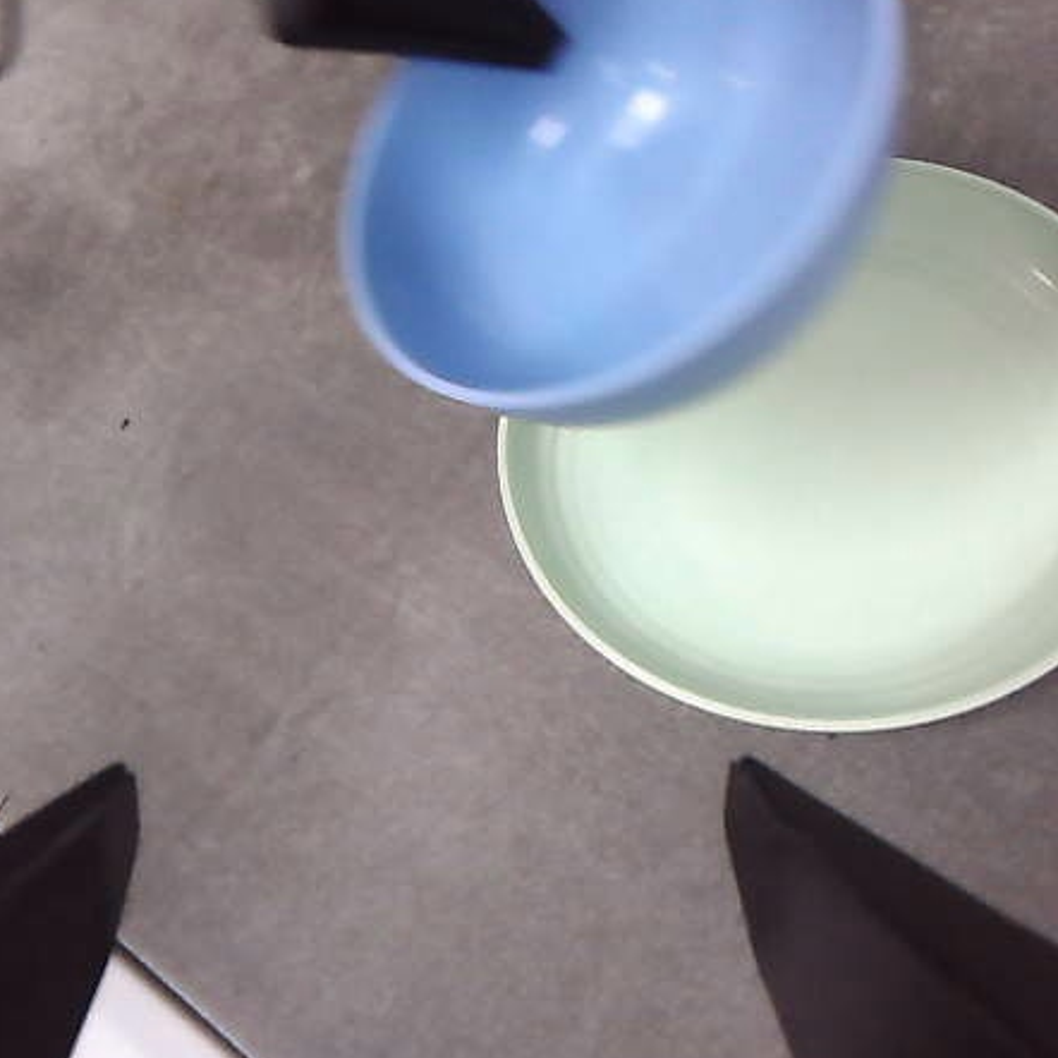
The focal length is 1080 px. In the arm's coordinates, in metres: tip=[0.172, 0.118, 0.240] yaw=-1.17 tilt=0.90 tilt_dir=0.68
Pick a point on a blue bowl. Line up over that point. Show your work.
Blue bowl: pixel (585, 235)
Where the gripper would land: (678, 982)
Offset right in the picture ≈ 0.005 m, ignoring height (the point only appears left of the landing spot because of the viewpoint)
Offset up in the picture ≈ 0.177 m
Picture right, in the arm's axes = (cos(yaw), sin(yaw)) = (cos(-1.17), sin(-1.17)) = (0.390, -0.921)
Picture up, in the arm's axes = (-sin(yaw), cos(yaw)) = (0.921, 0.390)
Move = offset right × picture right + offset up × picture up = 0.005 × (0.390, -0.921) + 0.177 × (0.921, 0.390) = (0.165, 0.064) m
New position = tip + move = (0.172, 0.118) + (0.165, 0.064) = (0.337, 0.182) m
Length of the move = √(0.165² + 0.064²) = 0.177 m
Already lined up (within 0.02 m)? 0.177 ≥ 0.02, so no
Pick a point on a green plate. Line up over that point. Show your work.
Green plate: pixel (894, 523)
Where the gripper would land: (678, 982)
Offset right in the picture ≈ 0.080 m
Offset up in the picture ≈ 0.131 m
Picture right, in the arm's axes = (cos(yaw), sin(yaw)) = (cos(-1.17), sin(-1.17)) = (0.390, -0.921)
Picture up, in the arm's axes = (-sin(yaw), cos(yaw)) = (0.921, 0.390)
Move = offset right × picture right + offset up × picture up = 0.080 × (0.390, -0.921) + 0.131 × (0.921, 0.390) = (0.152, -0.023) m
New position = tip + move = (0.172, 0.118) + (0.152, -0.023) = (0.324, 0.095) m
Length of the move = √(0.152² + (-0.023)²) = 0.154 m
Already lined up (within 0.02 m)? 0.154 ≥ 0.02, so no
